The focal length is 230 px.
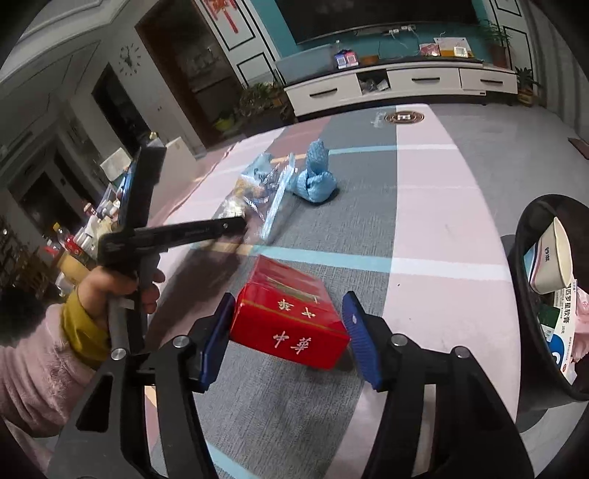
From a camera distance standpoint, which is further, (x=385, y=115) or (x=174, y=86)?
(x=174, y=86)

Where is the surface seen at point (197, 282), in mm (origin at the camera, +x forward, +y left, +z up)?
(264, 118, -54)

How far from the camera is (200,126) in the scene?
2588mm

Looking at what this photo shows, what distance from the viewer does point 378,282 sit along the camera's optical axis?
6.91 inches

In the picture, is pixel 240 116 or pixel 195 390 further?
pixel 240 116

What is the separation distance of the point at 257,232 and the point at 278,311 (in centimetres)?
19.2

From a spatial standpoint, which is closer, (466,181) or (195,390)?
(195,390)

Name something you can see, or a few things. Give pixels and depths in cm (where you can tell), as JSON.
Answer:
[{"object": "black bin", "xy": [518, 257]}, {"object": "paper bowl", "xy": [552, 258]}, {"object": "red carton", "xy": [291, 324], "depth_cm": 9.7}]

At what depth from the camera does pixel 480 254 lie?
14.6 cm

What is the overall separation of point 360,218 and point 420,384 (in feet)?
0.635

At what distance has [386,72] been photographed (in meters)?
1.257

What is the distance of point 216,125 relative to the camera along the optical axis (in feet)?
9.331

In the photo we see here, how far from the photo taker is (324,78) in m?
1.430

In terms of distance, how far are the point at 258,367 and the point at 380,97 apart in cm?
188.9

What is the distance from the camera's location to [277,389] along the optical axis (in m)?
0.145

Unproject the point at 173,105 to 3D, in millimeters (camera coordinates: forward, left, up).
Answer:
(2251, 1511, 1711)

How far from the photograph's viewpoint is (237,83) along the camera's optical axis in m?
1.908

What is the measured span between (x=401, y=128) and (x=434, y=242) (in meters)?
0.262
